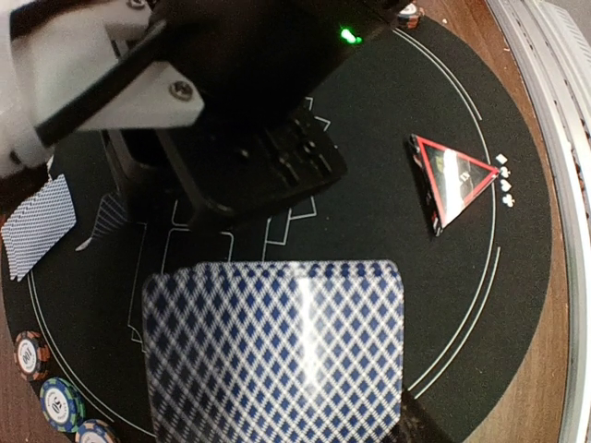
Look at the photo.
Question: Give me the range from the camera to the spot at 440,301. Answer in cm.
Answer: Approximately 16.6 centimeters.

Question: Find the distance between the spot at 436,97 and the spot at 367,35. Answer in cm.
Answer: Approximately 17.3 centimeters.

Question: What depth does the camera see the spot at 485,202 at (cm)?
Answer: Approximately 18.1 centimeters.

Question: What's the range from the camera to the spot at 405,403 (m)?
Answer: Approximately 0.067 meters.

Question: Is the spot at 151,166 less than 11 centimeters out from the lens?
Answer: Yes.

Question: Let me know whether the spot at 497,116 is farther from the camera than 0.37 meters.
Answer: No.

